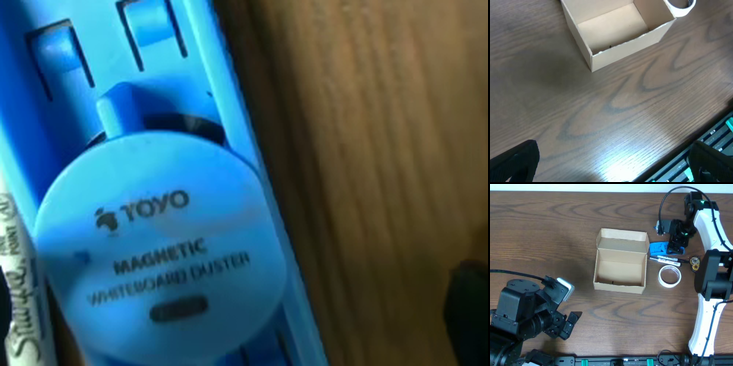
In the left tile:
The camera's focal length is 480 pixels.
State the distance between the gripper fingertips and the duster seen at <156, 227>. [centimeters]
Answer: 1.9 cm.
